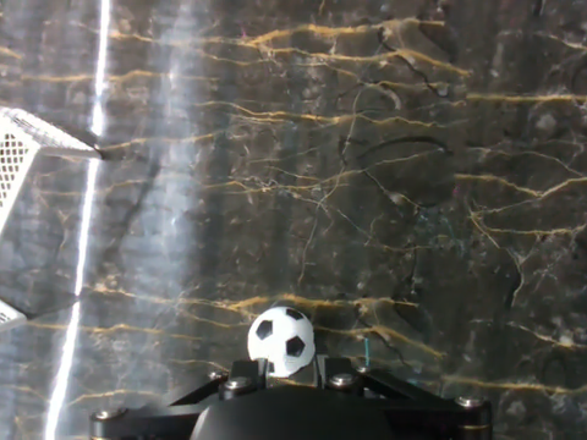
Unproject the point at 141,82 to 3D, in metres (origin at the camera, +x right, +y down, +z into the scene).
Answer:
(-0.087, -0.079, 0.317)

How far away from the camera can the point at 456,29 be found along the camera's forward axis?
0.927ft

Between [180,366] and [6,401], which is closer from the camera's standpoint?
[180,366]

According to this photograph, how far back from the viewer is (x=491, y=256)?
285 mm

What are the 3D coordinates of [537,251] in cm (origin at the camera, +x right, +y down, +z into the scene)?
(12.4, 1.6, 28.0)

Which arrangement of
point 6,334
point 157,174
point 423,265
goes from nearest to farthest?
point 423,265 < point 157,174 < point 6,334

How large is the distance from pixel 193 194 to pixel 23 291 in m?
0.123

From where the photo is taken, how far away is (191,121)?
0.313 meters

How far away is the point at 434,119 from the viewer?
28.7 cm

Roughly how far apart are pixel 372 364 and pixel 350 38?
176 millimetres

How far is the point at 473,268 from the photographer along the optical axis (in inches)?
11.29

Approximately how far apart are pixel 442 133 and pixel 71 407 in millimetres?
267

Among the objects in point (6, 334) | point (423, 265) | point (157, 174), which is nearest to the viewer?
point (423, 265)

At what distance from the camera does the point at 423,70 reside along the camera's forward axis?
287mm

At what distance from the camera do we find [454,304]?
11.40 inches

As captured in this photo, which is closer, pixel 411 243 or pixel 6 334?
pixel 411 243

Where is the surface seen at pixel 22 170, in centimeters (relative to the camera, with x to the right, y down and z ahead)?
(-13.1, -2.4, 27.0)

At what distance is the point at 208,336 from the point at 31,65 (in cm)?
19.1

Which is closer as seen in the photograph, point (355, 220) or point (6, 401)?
point (355, 220)

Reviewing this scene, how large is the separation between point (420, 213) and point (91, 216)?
0.622ft

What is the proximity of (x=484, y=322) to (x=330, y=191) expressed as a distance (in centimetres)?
10.6

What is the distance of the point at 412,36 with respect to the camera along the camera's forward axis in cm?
28.7

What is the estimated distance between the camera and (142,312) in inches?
12.75
